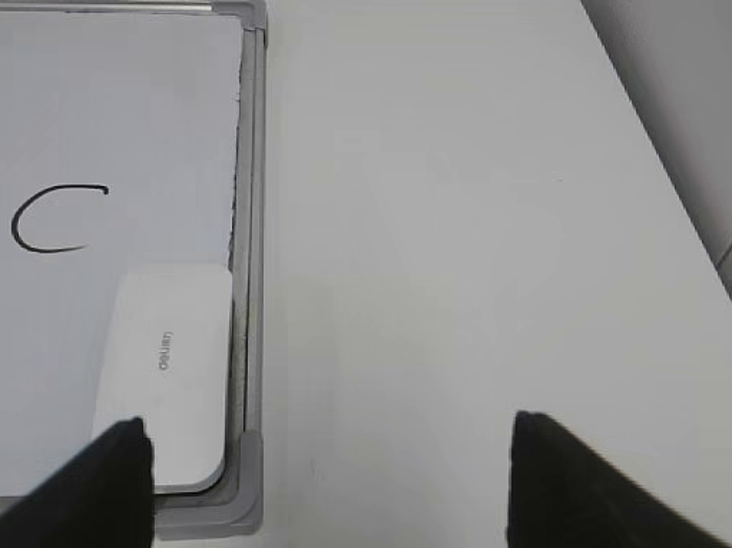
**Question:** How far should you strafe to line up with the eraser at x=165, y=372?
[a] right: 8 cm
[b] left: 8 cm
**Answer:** b

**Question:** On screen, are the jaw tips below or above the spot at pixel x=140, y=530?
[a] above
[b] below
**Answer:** a

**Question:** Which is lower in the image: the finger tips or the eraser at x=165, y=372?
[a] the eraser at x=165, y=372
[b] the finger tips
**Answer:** b

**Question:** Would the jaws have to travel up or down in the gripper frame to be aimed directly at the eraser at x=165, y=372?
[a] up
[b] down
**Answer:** b

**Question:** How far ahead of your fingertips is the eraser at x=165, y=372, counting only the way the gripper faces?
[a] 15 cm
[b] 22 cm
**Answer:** b

